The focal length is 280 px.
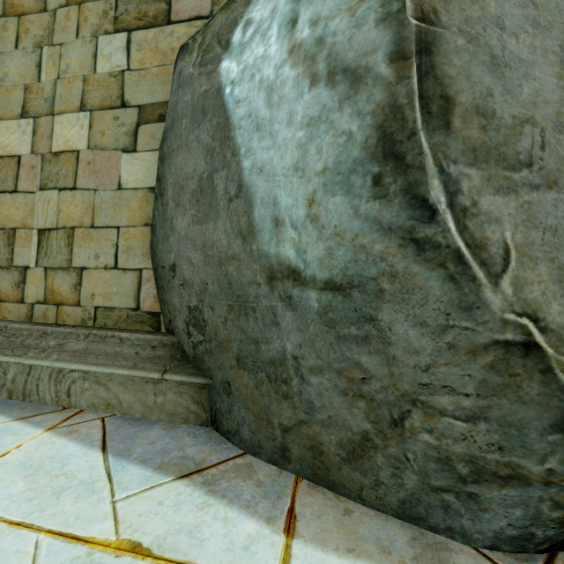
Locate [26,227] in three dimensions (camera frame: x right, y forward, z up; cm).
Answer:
(-219, 242, 47)

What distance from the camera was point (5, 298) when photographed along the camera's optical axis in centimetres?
243

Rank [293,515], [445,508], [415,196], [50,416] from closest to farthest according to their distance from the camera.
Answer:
[415,196], [445,508], [293,515], [50,416]

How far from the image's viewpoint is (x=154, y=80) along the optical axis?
7.39ft

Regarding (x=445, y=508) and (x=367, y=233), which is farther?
(x=445, y=508)

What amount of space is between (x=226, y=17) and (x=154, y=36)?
117 centimetres

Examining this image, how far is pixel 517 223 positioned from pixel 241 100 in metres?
1.23

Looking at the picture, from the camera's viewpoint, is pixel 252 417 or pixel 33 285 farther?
pixel 33 285

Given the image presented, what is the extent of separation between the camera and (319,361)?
122 centimetres

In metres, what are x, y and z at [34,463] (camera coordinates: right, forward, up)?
(-1.23, 1.40, -0.91)

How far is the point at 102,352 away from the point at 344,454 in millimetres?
1749

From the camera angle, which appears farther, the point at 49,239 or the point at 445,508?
the point at 49,239

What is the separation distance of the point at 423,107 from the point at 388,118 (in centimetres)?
10

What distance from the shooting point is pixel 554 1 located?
3.31ft

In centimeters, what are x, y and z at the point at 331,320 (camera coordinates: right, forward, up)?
(20, 114, -16)

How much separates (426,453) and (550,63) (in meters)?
1.45

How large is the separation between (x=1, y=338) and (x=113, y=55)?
2.45 meters

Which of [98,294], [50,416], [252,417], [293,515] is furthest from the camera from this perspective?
[98,294]

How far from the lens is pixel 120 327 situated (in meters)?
2.21

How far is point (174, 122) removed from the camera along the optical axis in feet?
5.88

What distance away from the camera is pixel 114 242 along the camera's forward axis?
226cm

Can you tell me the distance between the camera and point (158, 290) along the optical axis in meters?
2.15

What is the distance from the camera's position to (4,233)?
2.46m
